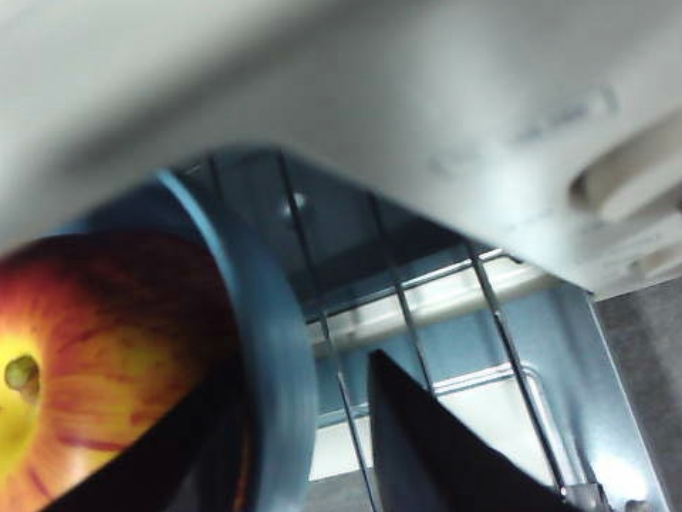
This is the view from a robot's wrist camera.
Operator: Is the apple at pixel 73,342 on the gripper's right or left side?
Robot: left
